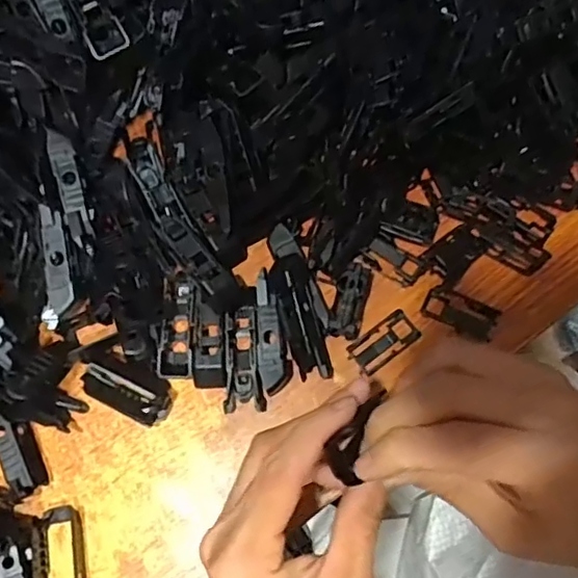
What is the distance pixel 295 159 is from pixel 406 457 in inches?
7.49

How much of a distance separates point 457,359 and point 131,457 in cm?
19.4

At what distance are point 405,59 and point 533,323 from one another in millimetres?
158

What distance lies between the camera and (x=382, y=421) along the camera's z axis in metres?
0.229

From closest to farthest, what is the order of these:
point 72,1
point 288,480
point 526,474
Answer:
point 526,474 → point 288,480 → point 72,1

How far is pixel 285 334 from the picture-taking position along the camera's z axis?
0.333 m

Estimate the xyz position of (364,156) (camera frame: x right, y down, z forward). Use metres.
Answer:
(0.042, -0.073, 0.340)

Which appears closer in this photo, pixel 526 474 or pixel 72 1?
pixel 526 474

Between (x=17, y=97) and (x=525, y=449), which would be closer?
(x=525, y=449)

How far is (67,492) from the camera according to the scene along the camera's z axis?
33.0 cm

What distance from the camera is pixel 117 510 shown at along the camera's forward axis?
0.327 metres

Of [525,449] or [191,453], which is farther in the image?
[191,453]

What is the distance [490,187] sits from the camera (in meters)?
0.360

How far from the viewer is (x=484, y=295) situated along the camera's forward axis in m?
0.345

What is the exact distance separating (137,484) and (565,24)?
1.111ft

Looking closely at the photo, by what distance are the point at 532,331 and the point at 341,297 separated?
0.350 feet

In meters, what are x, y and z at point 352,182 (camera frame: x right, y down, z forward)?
(0.036, -0.060, 0.346)

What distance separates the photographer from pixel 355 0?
0.338 meters

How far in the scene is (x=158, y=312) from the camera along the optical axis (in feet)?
1.119

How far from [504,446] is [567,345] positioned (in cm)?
79.2

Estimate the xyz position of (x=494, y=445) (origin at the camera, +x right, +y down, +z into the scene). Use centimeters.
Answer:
(6.9, 5.2, 20.6)

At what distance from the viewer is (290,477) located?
233mm

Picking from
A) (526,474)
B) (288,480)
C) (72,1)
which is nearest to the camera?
(526,474)
